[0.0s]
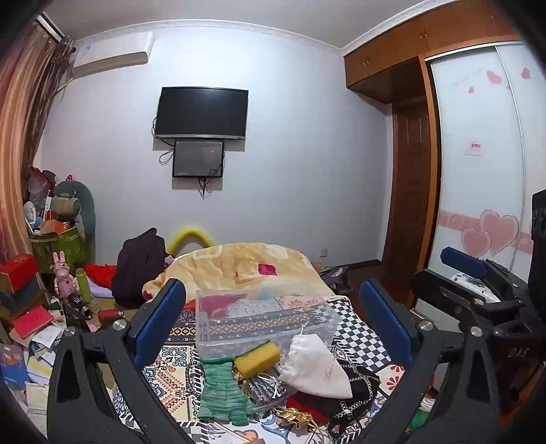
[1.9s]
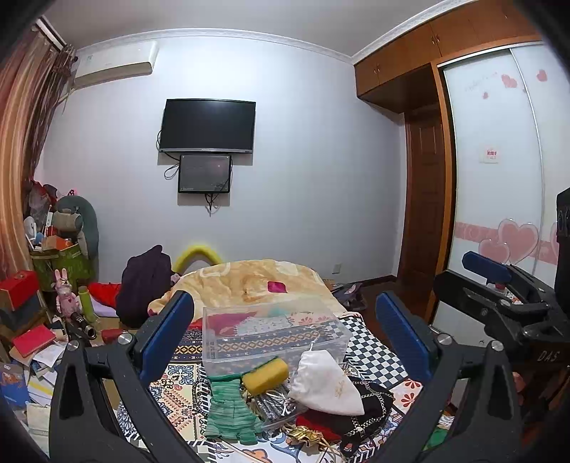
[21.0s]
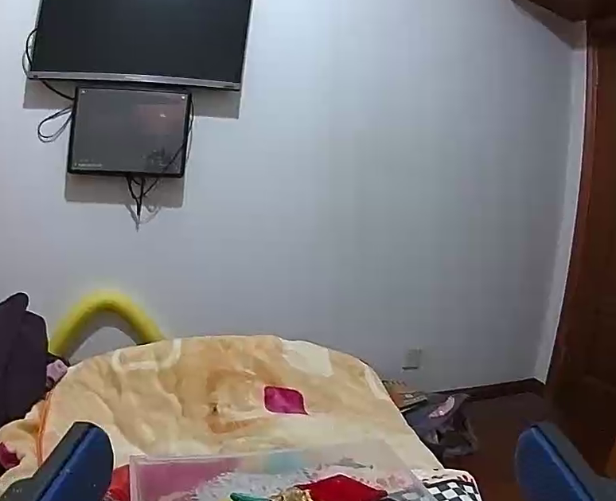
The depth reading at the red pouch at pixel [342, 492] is 0.37 metres.
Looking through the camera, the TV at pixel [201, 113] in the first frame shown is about 1.41 metres away.
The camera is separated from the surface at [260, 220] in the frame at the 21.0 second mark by 1.77 metres.
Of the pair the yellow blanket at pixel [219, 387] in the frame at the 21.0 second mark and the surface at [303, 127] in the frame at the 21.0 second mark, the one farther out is the surface at [303, 127] in the frame at the 21.0 second mark.
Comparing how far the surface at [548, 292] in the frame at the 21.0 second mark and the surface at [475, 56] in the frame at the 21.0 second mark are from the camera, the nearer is the surface at [475, 56] in the frame at the 21.0 second mark.
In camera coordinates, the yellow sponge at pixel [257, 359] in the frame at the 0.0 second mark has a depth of 0.24 metres.
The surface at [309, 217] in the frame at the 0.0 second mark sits 1.97 metres from the camera.
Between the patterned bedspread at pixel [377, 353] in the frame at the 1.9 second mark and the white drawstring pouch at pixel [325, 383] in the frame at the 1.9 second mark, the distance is 0.19 metres.
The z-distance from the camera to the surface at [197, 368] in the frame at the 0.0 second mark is 0.28 metres.
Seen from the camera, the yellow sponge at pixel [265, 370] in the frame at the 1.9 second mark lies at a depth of 0.25 metres.
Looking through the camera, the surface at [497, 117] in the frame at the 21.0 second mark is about 2.07 metres away.
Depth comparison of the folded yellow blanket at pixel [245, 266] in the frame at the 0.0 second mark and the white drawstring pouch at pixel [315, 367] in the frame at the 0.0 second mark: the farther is the folded yellow blanket.
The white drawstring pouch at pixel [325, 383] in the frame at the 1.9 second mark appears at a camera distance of 0.24 metres.
